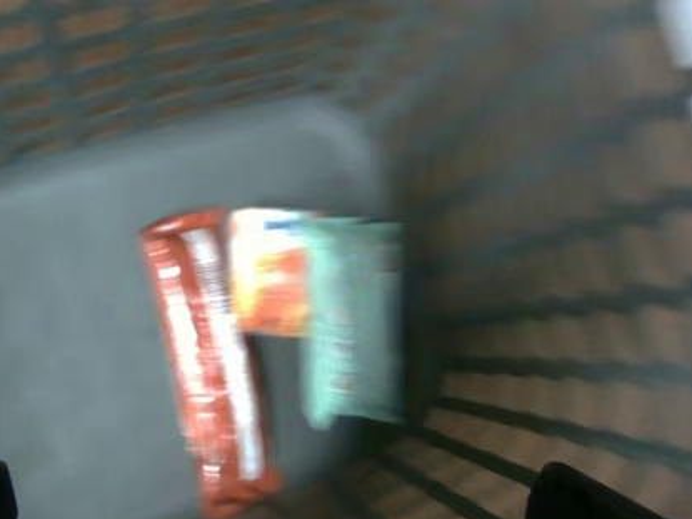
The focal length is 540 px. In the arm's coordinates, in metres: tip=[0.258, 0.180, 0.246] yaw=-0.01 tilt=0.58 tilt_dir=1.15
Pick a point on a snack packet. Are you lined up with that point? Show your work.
Snack packet: at (220, 401)
Spot straight below the gripper: (164, 385)
Offset right in the picture ≈ 0.032 m
Offset up in the picture ≈ -0.009 m
Picture right, in the arm's axes = (cos(yaw), sin(yaw)) = (cos(-0.01), sin(-0.01)) = (1.000, -0.010)
Picture up, in the arm's axes = (-sin(yaw), cos(yaw)) = (0.010, 1.000)
Move = offset right × picture right + offset up × picture up = 0.032 × (1.000, -0.010) + (-0.009) × (0.010, 1.000) = (0.032, -0.009) m
New position = tip + move = (0.258, 0.180) + (0.032, -0.009) = (0.290, 0.171) m
Length of the move = √(0.032² + (-0.009)²) = 0.033 m
Lined up (within 0.02 m)? 0.033 ≥ 0.02, so no
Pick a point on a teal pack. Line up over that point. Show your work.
Teal pack: at (354, 247)
Spot straight below the gripper: (164, 385)
Offset right in the picture ≈ 0.106 m
Offset up in the picture ≈ 0.082 m
Picture right, in the arm's axes = (cos(yaw), sin(yaw)) = (cos(-0.01), sin(-0.01)) = (1.000, -0.010)
Picture up, in the arm's axes = (-sin(yaw), cos(yaw)) = (0.010, 1.000)
Move = offset right × picture right + offset up × picture up = 0.106 × (1.000, -0.010) + 0.082 × (0.010, 1.000) = (0.107, 0.081) m
New position = tip + move = (0.258, 0.180) + (0.107, 0.081) = (0.365, 0.261) m
Length of the move = √(0.107² + 0.081²) = 0.134 m
Lined up already (within 0.02 m)? 0.134 ≥ 0.02, so no
